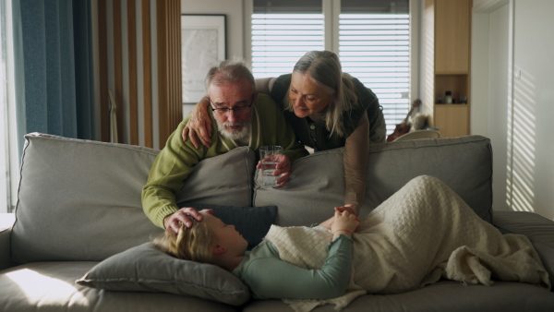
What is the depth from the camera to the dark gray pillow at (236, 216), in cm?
226.4
